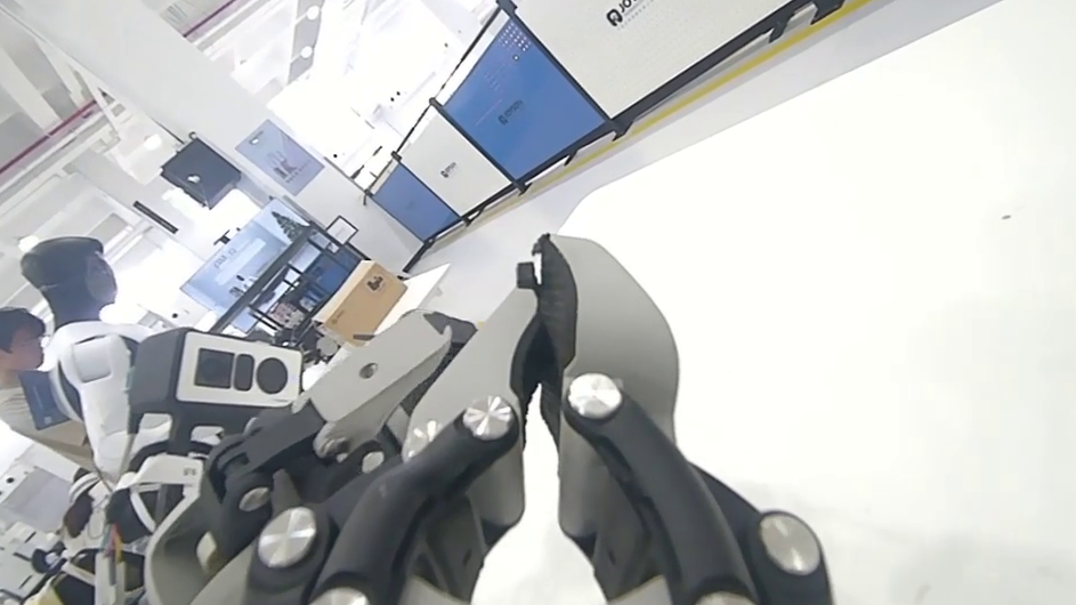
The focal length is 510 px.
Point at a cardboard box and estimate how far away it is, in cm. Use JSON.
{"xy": [363, 303], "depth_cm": 163.9}
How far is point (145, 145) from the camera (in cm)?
413.2
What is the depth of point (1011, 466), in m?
0.18
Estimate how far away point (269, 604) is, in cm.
6.4
